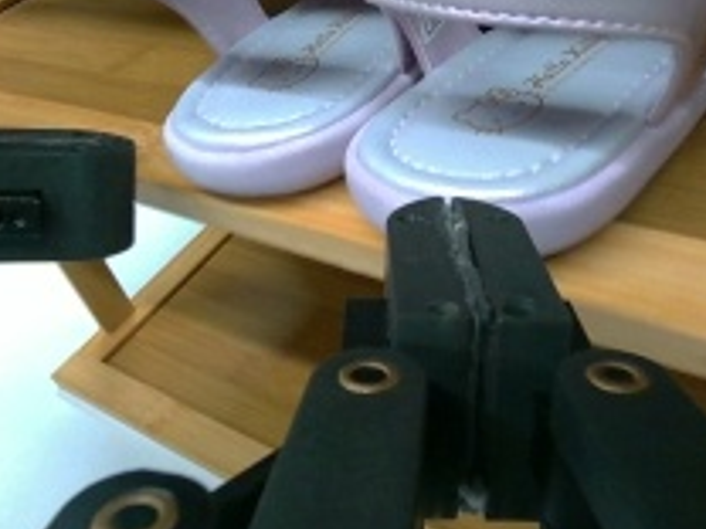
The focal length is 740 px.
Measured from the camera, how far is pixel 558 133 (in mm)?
135

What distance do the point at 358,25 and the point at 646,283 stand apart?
0.348 feet

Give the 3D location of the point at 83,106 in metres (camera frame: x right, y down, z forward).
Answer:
(-0.080, -0.047, 0.220)

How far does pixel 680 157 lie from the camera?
0.481 ft

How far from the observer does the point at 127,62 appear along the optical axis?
24.1 centimetres

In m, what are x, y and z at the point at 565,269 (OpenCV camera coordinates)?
(0.034, 0.001, 0.118)

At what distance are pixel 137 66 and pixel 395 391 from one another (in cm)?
19.8

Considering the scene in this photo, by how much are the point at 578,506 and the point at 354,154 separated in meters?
0.09

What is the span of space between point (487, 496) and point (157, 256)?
41.4 centimetres

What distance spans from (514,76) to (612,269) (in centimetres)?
5.4

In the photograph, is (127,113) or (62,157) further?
(127,113)

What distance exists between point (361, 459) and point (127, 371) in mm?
357

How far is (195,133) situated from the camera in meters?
0.16

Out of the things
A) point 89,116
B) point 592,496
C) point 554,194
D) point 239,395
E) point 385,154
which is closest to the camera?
point 592,496

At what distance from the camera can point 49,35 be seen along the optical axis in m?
0.28

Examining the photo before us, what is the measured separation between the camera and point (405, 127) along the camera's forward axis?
0.15m

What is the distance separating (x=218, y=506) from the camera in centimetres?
6.1

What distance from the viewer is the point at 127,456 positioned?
364 millimetres

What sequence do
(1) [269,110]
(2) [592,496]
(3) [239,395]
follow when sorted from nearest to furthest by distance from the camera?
(2) [592,496] < (1) [269,110] < (3) [239,395]

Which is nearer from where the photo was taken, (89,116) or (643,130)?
(643,130)

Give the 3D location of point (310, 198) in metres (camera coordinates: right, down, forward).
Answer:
(-0.009, -0.014, 0.158)

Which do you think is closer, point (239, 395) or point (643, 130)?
point (643, 130)

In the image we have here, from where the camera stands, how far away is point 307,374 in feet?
1.20
